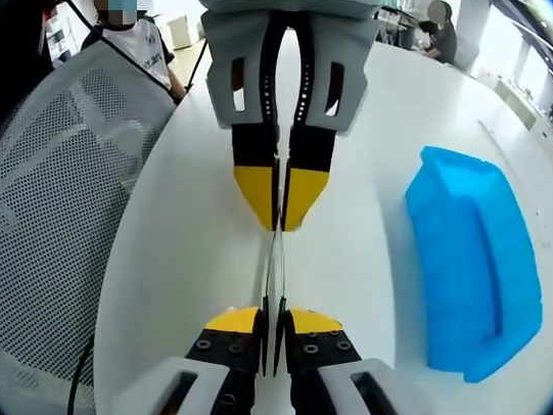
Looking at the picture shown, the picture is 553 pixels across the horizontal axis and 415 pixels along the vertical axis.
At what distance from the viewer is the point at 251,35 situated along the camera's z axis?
0.076 metres

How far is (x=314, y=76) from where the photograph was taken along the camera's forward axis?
86 mm

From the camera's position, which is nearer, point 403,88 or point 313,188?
point 313,188

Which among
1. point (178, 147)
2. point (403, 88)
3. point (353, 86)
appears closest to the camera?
point (353, 86)

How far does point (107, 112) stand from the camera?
0.549ft

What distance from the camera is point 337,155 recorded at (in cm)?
19.8

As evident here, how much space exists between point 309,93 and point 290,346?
0.370 feet

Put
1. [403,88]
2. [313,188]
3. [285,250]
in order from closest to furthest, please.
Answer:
[313,188] → [285,250] → [403,88]

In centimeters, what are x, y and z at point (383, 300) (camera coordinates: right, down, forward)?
(7.4, 6.3, 12.6)

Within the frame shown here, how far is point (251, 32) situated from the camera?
75 mm

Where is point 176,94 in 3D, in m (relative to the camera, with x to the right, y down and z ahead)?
(-0.389, -0.443, 0.696)

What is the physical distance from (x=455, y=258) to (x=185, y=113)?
0.316 metres

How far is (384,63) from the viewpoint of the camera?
375 millimetres

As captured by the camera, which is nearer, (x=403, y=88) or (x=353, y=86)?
(x=353, y=86)

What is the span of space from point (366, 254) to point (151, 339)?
16.5 cm

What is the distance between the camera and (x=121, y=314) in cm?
11.7

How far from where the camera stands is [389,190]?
175mm

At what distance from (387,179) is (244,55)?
0.161 meters

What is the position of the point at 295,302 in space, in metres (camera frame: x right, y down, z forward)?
(0.012, 0.060, 0.128)

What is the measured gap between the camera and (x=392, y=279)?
0.133m

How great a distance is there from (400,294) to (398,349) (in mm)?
40

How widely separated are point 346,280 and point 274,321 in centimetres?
5.5

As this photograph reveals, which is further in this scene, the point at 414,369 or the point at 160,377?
the point at 414,369
